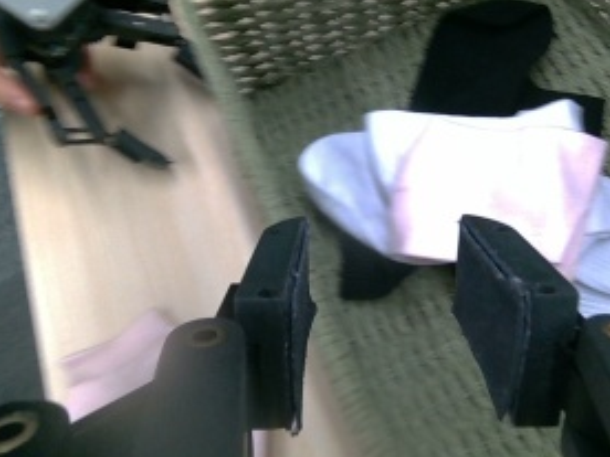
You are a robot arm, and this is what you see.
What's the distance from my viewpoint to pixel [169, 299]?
31.0 centimetres.
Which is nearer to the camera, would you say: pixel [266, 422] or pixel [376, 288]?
Pixel [266, 422].
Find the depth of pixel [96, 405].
29.3 centimetres.
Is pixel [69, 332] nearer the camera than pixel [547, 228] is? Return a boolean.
False
